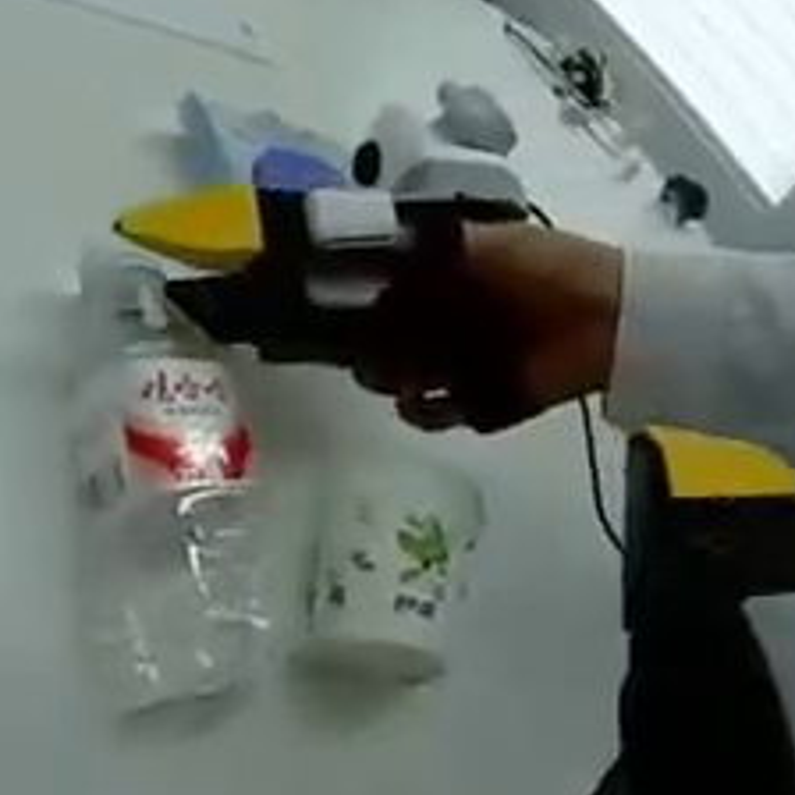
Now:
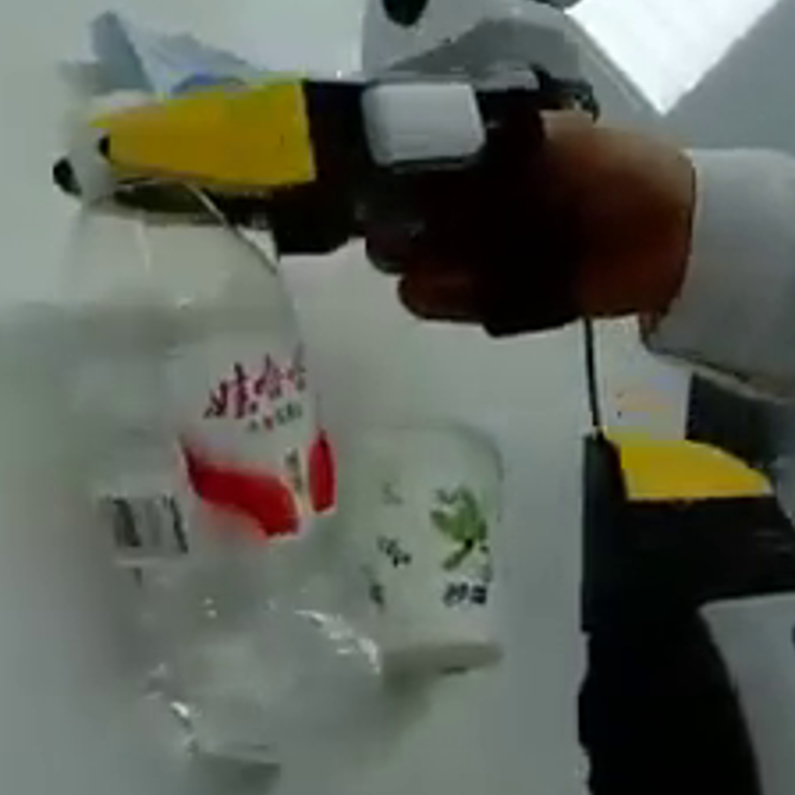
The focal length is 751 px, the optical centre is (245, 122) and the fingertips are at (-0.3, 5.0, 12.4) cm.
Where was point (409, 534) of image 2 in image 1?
[377, 548]
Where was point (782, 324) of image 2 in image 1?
[717, 402]
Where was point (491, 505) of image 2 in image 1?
[457, 536]
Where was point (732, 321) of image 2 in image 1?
[669, 398]
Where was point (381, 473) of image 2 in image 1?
[357, 496]
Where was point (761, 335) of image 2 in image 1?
[698, 411]
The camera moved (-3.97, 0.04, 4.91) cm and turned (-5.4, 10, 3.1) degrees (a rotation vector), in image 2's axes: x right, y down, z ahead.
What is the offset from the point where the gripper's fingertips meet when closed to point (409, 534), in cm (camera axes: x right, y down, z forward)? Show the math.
In image 1: (377, 548)
Lens distortion: large, but it mostly cancels out here
Without the rotation = (377, 548) rotated by (5.4, -10, -3.1) degrees = (261, 449)
Disparity in x = 261 - 409 = -148 px
Pixels from centre = 261 - 245 = 16 px
Depth = (focal length · move right - pixels from centre · move ahead) / disparity = (751 · (-3.97) - 16 · 4.91) / (-148) = (-2981.47 - 78.56) / (-148) = -3060.03 / (-148) = 20.7 cm
Right of the camera ≈ 5.2 cm
Down from the camera ≈ 13.0 cm
Offset = (right, down, depth) - fingertips = (5.2, 13.0, 20.7) - (-0.3, 5.0, 12.4) = (5.5, 8.0, 8.3) cm
Between the fingers? no
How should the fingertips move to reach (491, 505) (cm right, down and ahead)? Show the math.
In image 1: (457, 536)
Lens distortion: large, but it mostly cancels out here
Without the rotation = (457, 536) rotated by (5.4, -10, -3.1) degrees = (333, 428)
Disparity in x = 333 - 491 = -158 px
Pixels from centre = 333 - 245 = 88 px
Depth = (focal length · move right - pixels from centre · move ahead) / disparity = (751 · (-3.97) - 88 · 4.91) / (-158) = (-2981.47 - 432.08) / (-158) = -3413.55 / (-158) = 21.6 cm
Right of the camera ≈ 8.2 cm
Down from the camera ≈ 12.7 cm
Offset = (right, down, depth) - fingertips = (8.2, 12.7, 21.6) - (-0.3, 5.0, 12.4) = (8.5, 7.7, 9.2) cm
Between the fingers? no
